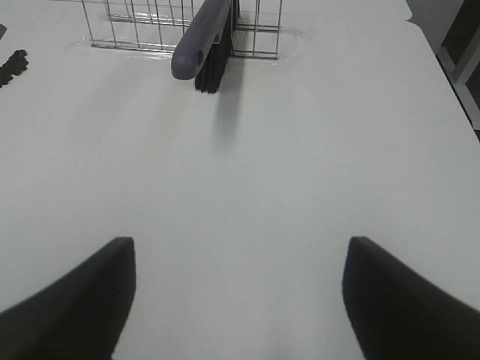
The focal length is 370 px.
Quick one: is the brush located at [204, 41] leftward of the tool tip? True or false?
true
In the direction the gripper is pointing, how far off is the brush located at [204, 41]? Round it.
approximately 0.31 m
